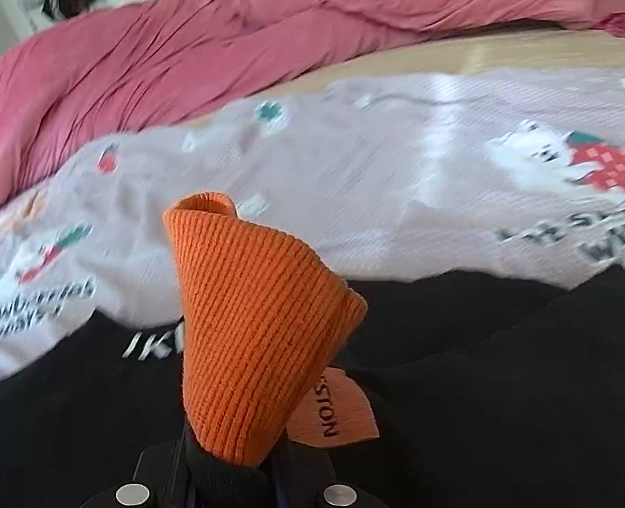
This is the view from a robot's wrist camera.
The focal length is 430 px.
What depth would a depth sensor at the camera report for the spot at pixel x=315, y=504? Tell me briefly.

0.072 m from the camera.

Find the depth of the spot at pixel x=254, y=507. Tell me briefly.

Somewhere near 0.078 m.

What is the depth value of the spot at pixel x=208, y=42? Tell me briefly.

Roughly 0.917 m.

